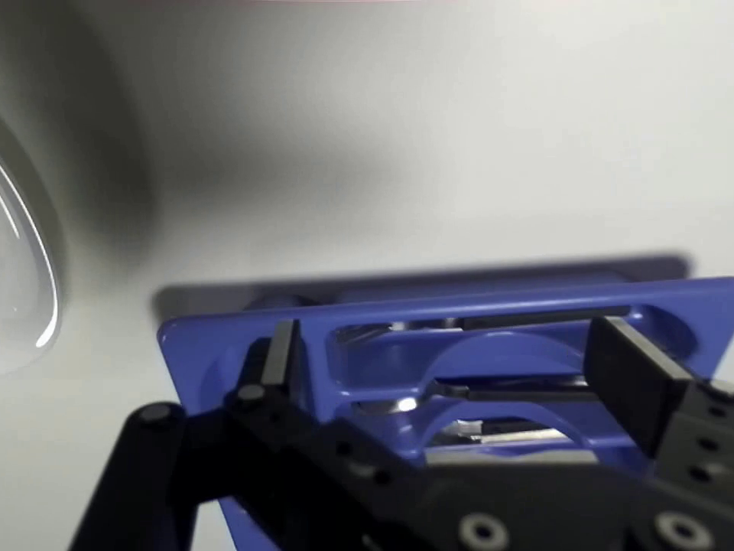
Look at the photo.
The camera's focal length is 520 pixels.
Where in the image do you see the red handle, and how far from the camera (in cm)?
Not in this picture.
Find the tray. Give the pixel, then the depth in cm.
(470, 306), 27.2 centimetres
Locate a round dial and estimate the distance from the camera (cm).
Round dial not found.
